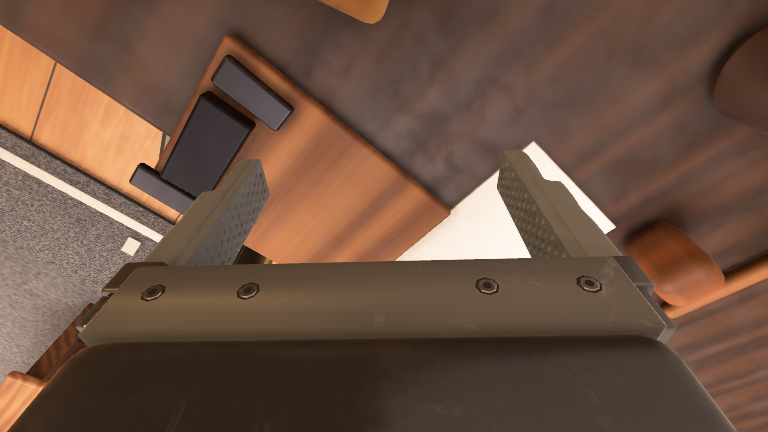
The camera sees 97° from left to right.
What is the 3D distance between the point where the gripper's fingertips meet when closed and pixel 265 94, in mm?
129

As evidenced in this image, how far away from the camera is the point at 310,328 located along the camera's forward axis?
0.211 ft

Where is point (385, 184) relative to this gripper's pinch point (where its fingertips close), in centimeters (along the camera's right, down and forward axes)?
(0.3, -0.6, 12.6)

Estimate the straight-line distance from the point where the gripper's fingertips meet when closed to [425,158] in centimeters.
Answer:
13.1

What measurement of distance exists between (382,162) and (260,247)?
15.0 cm

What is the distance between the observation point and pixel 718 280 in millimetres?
273

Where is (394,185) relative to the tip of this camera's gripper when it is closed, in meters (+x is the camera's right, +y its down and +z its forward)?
(0.010, -0.006, 0.126)

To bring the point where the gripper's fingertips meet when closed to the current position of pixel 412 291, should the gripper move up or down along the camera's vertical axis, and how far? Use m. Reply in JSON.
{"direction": "down", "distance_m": 0.036}

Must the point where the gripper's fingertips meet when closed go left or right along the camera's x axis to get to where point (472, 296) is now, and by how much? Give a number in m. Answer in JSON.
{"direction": "right", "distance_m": 0.019}

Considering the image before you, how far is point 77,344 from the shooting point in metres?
1.612

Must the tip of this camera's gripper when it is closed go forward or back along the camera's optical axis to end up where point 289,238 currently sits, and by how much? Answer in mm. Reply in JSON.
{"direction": "forward", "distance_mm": 162}

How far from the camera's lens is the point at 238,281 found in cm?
7.5

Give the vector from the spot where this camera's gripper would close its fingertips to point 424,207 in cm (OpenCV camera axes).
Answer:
(3.7, 1.3, 13.9)

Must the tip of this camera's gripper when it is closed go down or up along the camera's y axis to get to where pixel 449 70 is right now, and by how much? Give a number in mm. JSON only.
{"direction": "up", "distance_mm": 84}

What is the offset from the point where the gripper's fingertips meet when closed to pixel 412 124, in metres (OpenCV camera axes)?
(0.024, -0.052, 0.106)

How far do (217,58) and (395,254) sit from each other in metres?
0.216

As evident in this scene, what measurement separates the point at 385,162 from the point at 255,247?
15.5 cm

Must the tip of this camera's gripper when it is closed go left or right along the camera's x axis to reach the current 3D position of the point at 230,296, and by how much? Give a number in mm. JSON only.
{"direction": "left", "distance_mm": 31}

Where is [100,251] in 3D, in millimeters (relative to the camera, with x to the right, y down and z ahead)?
(-1213, 152, 1465)

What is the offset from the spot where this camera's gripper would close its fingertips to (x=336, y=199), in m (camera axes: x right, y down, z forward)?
(-0.040, 0.006, 0.135)
